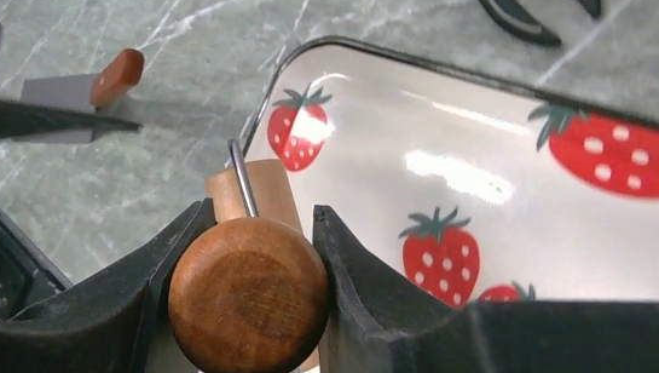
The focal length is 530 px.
How much further away from here is the point at (53,211) than the point at (559,346)?
0.464 metres
Could you estimate how far the point at (420,12) is from the camera?
0.359 metres
what depth is the point at (116,92) at
0.372 metres
Is the point at (51,148) at less than 1 metre from the camera? Write 1 for yes and 0 for no.
1
How far off is the point at (344,170) from whoever took this picture?
0.364 metres
depth of the point at (177,290)
0.091 metres
Please give distance of the point at (420,12) from the point at (344,170).
0.120 metres
